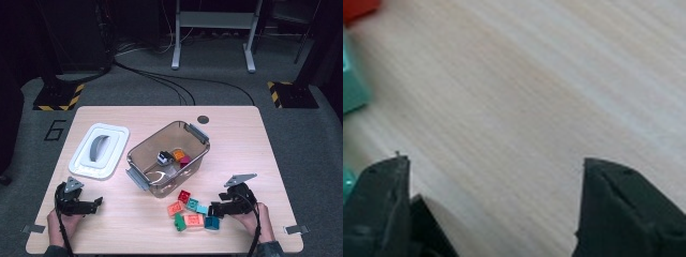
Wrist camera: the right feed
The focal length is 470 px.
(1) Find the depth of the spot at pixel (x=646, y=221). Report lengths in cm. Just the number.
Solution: 7.3
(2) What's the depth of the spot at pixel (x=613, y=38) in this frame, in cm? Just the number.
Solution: 15.1
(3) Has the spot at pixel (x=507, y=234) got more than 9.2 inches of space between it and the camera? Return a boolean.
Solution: False
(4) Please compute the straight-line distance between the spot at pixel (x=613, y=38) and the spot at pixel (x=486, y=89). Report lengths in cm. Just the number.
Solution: 4.2
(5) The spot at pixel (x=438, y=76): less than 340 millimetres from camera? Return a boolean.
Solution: True
